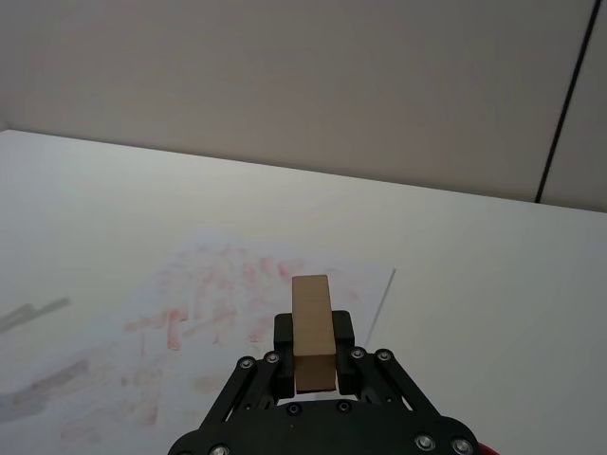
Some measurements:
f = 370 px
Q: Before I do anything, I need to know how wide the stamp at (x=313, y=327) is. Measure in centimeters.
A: 1.8 cm
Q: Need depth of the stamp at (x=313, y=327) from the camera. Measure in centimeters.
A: 16.6 cm
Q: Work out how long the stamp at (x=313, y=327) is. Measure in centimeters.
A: 5.3 cm
